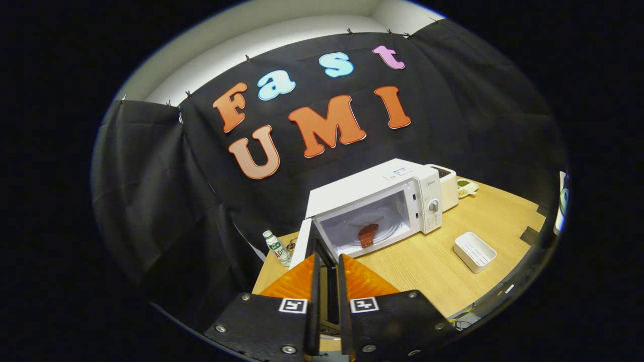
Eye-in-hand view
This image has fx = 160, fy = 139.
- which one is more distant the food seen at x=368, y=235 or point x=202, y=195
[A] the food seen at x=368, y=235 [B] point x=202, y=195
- B
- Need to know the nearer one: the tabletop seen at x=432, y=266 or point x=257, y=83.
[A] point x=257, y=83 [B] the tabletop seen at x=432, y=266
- B
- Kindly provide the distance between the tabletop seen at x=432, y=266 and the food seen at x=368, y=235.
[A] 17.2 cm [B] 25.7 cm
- B
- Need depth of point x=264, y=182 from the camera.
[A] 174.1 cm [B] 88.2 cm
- B
